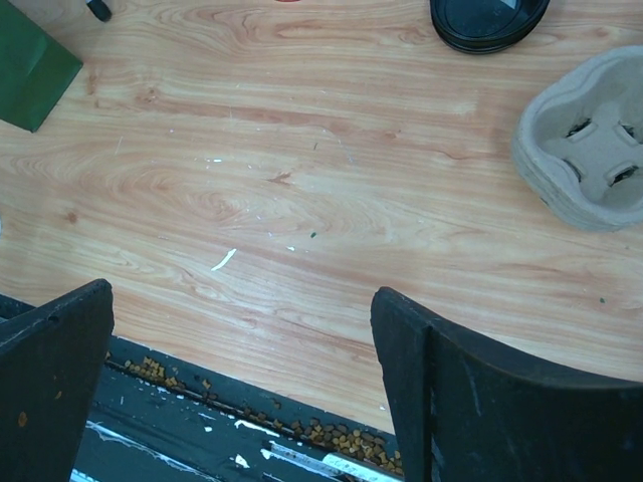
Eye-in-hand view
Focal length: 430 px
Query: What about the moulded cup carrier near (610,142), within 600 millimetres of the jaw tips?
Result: Yes.
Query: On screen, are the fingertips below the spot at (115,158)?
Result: Yes.
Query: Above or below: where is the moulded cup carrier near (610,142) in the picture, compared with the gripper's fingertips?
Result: Above.
